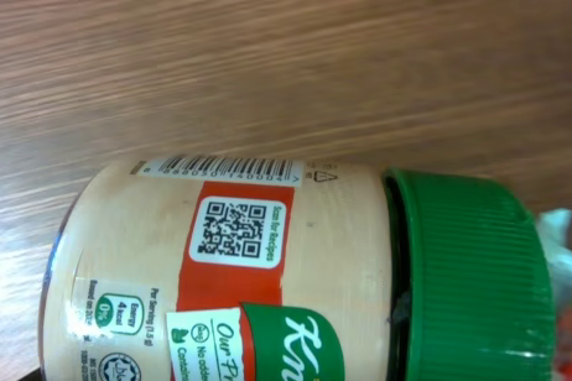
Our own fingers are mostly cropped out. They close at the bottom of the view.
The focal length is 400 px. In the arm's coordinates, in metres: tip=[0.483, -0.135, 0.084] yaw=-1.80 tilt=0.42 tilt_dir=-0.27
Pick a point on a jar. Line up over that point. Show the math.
Jar: pixel (294, 302)
Where the gripper would land: (271, 368)
Error right in the image ≈ 0.003 m
Error up in the image ≈ 0.022 m
Image right, in the arm's axes = (cos(yaw), sin(yaw)) = (cos(-1.80), sin(-1.80)) = (-0.227, -0.974)
Image up, in the arm's axes = (-sin(yaw), cos(yaw)) = (0.974, -0.227)
Move = error right × image right + error up × image up = 0.003 × (-0.227, -0.974) + 0.022 × (0.974, -0.227) = (0.021, -0.008) m
Target = tip + move = (0.483, -0.135) + (0.021, -0.008) = (0.504, -0.143) m
Length of the move = √(0.021² + (-0.008)²) = 0.022 m
Already lined up (within 0.02 m)? 0.022 ≥ 0.02, so no
